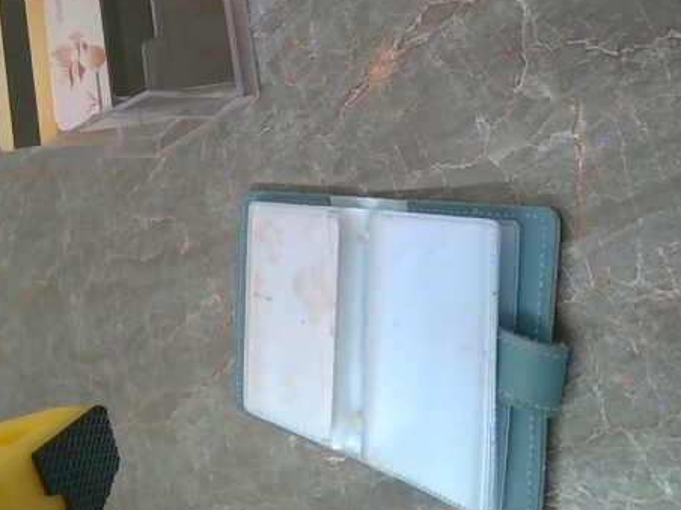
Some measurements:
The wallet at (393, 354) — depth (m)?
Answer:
0.212 metres from the camera.
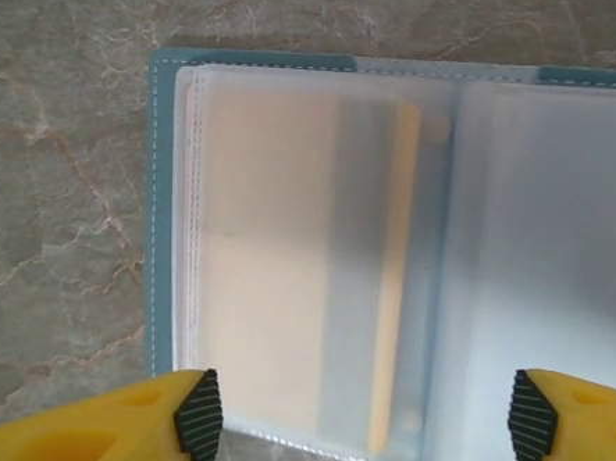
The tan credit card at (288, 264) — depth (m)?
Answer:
0.136 metres from the camera.
